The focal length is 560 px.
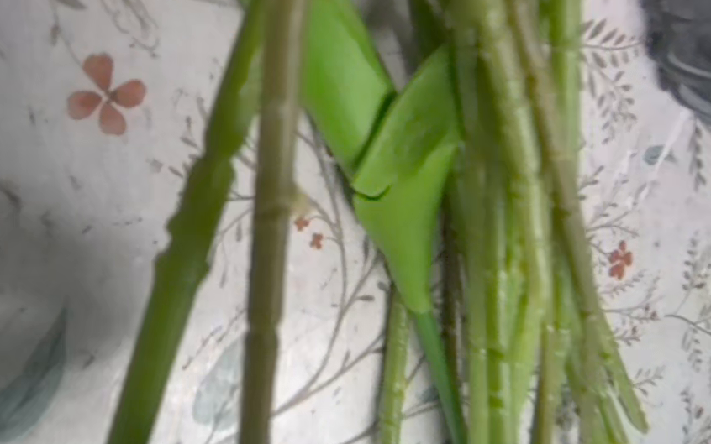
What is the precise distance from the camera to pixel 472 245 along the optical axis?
127 millimetres

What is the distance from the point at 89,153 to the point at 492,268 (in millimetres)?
83

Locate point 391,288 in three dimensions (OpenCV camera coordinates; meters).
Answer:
(0.008, 0.016, 0.157)

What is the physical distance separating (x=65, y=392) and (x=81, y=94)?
0.055m

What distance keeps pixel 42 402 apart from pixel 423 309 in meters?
0.089

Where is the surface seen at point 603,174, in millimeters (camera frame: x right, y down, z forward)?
(80, -16, 211)

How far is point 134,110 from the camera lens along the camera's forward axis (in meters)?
0.102

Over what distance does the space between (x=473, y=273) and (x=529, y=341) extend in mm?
18

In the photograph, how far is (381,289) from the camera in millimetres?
155

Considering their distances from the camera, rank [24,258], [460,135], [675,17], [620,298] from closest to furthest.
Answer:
[24,258] < [460,135] < [675,17] < [620,298]

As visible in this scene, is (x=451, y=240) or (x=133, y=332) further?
(x=451, y=240)

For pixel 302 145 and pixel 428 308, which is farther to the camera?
pixel 428 308

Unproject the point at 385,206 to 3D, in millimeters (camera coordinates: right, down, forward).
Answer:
(5, -4, 130)

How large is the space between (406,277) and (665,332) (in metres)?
0.163

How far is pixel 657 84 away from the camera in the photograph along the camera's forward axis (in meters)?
0.220

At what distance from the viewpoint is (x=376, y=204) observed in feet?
0.426

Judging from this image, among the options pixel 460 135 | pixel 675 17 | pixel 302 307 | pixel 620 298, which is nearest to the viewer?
pixel 460 135

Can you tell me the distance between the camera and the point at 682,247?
0.256m

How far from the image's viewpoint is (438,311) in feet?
0.535

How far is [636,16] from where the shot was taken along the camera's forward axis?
0.204 m

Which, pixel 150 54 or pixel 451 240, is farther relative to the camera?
pixel 451 240

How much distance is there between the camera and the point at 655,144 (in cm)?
22.7

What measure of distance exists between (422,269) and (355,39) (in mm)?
55
